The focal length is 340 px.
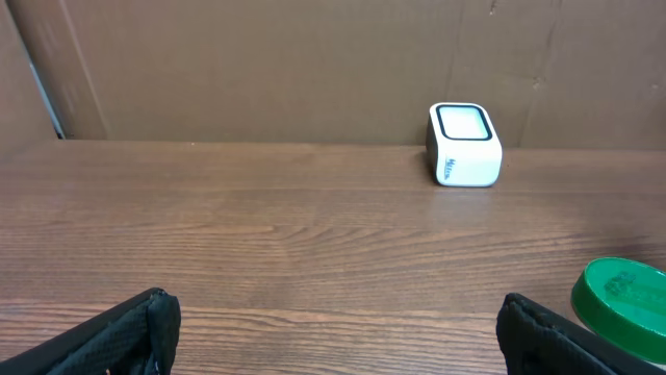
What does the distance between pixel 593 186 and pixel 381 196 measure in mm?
322

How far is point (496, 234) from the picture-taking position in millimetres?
398

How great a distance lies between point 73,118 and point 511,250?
814 millimetres

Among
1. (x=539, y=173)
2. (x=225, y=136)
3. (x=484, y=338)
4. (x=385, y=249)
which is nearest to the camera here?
(x=484, y=338)

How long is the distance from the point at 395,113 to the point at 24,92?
2.248ft

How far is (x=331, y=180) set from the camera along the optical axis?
50.8 centimetres

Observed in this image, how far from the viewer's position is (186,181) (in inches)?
19.74

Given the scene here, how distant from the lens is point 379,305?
30.7 centimetres

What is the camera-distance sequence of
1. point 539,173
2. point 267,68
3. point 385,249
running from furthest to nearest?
point 267,68
point 539,173
point 385,249

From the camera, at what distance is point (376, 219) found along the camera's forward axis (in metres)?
0.423

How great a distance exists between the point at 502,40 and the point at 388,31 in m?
0.182

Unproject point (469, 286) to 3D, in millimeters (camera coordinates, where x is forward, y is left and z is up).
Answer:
(328, -132, -96)

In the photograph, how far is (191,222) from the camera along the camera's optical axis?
1.357ft

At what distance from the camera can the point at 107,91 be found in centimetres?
64.0

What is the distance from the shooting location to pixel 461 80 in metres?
0.574

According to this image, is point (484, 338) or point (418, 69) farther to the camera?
point (418, 69)

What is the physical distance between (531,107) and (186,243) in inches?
23.15

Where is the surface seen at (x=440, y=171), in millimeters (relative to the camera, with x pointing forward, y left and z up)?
(483, -153, 25)

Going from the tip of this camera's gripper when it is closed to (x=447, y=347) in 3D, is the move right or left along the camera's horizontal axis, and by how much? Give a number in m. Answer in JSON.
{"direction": "right", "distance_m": 0.093}

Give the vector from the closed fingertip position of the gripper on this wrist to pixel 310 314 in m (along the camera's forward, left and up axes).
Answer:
(0.203, 0.020, -0.077)

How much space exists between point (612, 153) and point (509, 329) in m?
0.689

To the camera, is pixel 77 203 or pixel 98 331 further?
pixel 77 203

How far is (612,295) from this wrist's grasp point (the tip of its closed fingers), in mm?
214

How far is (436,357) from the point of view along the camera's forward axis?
10.36 inches

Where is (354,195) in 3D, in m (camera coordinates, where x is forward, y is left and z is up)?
(0.472, -0.028, -0.009)

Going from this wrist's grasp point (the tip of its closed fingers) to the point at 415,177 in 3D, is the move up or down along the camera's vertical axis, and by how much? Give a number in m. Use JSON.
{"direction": "up", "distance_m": 0.050}
